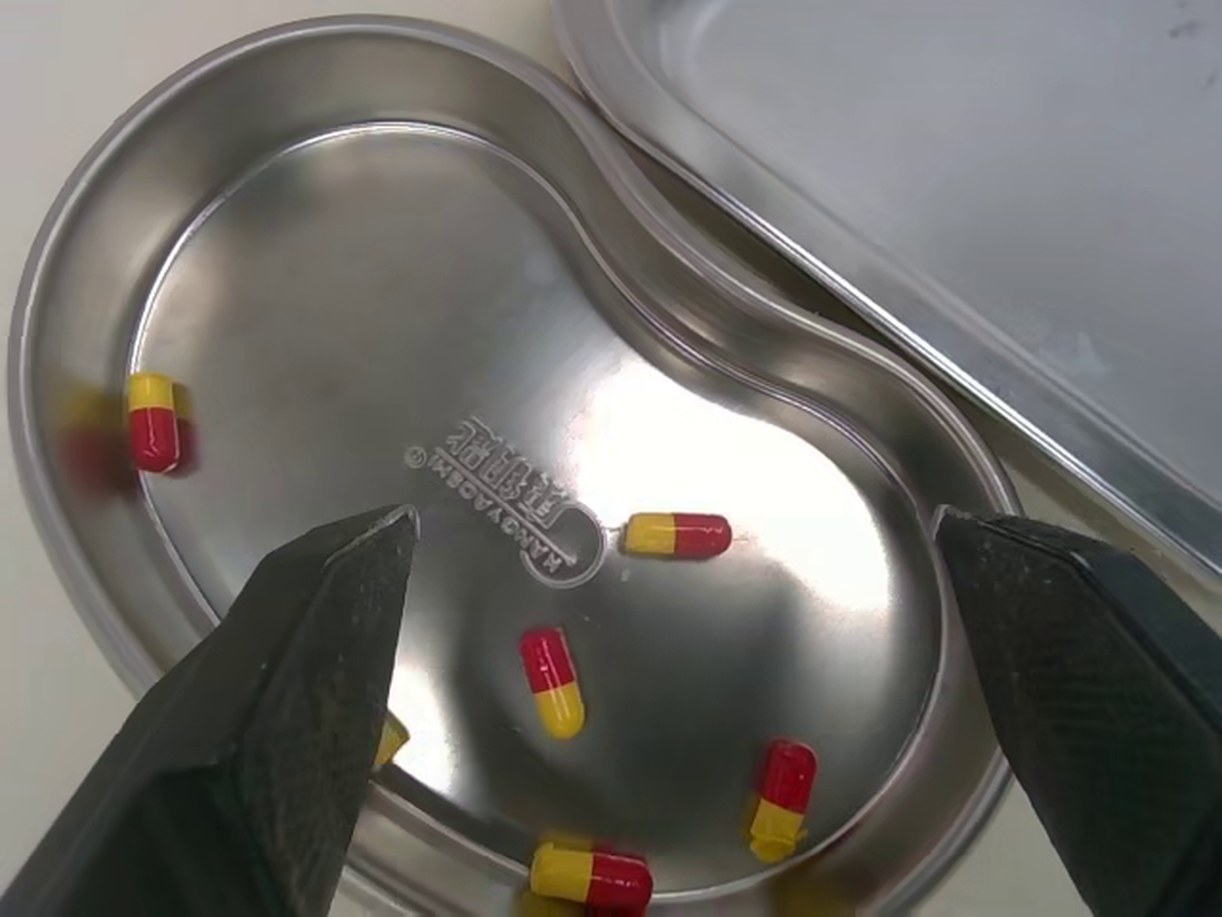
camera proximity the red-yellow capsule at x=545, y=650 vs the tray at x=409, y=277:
The red-yellow capsule.
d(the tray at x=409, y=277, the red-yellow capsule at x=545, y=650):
3 in.
